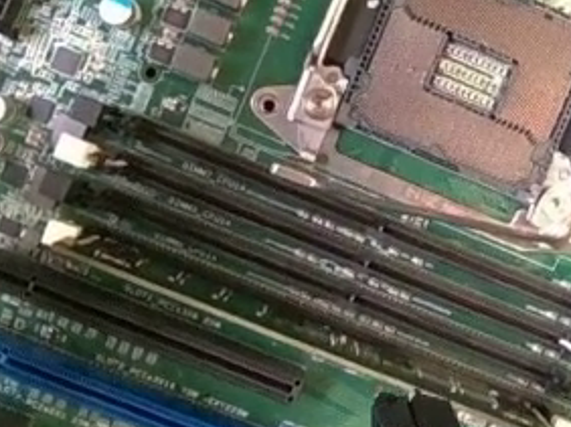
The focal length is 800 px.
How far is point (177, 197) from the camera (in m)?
0.214
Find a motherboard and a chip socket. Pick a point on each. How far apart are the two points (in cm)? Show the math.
Motherboard: at (239, 144), depth ≈ 21.6 cm
Chip socket: at (468, 73), depth ≈ 21.6 cm
Difference in the image plane ≈ 6.5 cm
Depth difference = 21.6 - 21.6 = 0.0 cm
Distance = √(difference in the image plane² + depth difference²) = √(6.5² + 0.0²) = 6.5 cm
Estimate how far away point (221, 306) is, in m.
0.215
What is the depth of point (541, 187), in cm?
21.8
